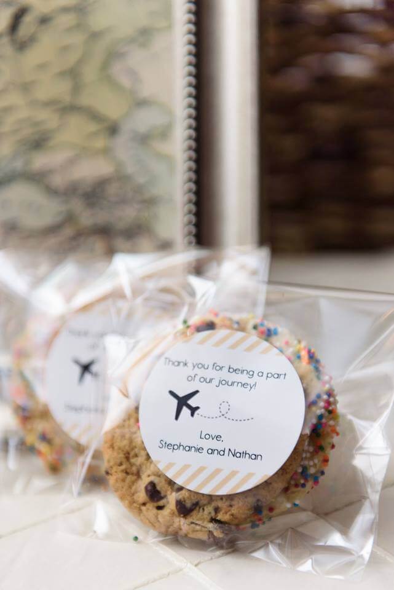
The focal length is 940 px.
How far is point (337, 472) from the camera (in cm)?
29.8
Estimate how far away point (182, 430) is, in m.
0.29
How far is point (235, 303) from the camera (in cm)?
37.0
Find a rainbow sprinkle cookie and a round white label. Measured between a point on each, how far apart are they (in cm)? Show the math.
Rainbow sprinkle cookie: pixel (243, 504), depth: about 28.1 cm
Round white label: pixel (222, 412), depth: about 28.9 cm
Gap in the image plane: about 2.7 cm
Depth gap = 28.9 - 28.1 = 0.8 cm
Straight-line distance = sqrt(gap in the image plane^2 + depth gap^2) = sqrt(2.7^2 + 0.8^2) = 2.8 cm
